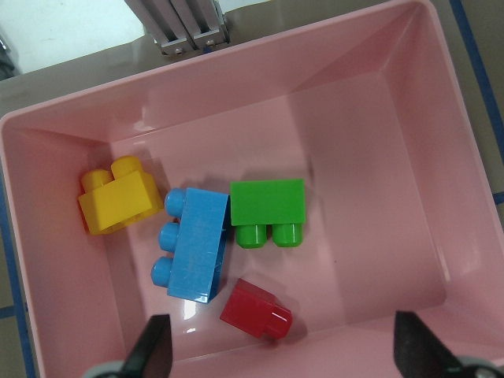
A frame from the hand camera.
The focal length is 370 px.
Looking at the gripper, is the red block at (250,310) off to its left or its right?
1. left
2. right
1
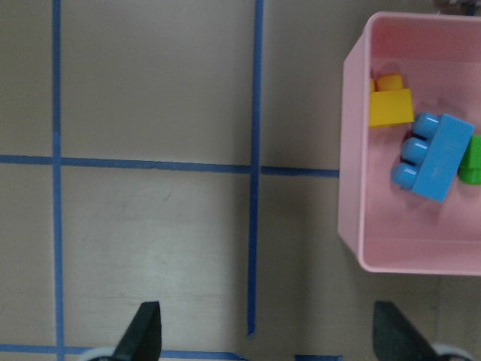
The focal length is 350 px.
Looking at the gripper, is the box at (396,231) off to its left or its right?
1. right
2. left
1
